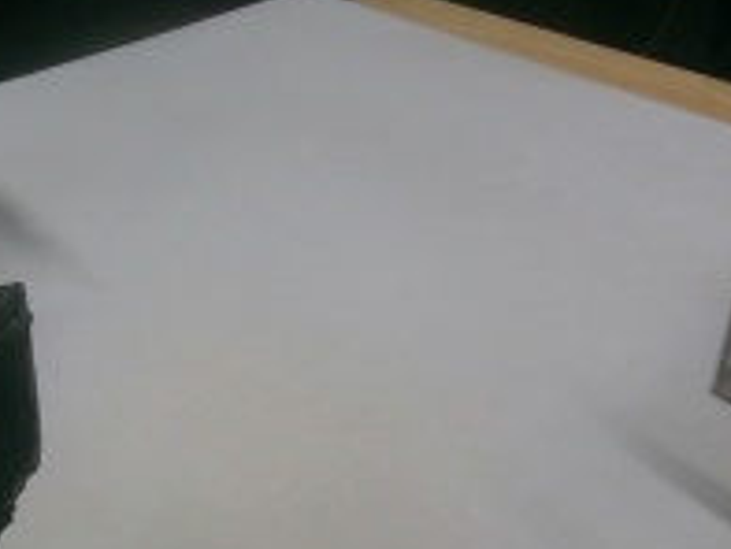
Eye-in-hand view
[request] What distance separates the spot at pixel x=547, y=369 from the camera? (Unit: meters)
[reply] It's roughly 0.300 m from the lens.
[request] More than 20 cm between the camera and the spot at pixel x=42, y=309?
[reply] yes
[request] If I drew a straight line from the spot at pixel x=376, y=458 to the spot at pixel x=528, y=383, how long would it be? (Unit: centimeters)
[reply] I get 6.5 cm.
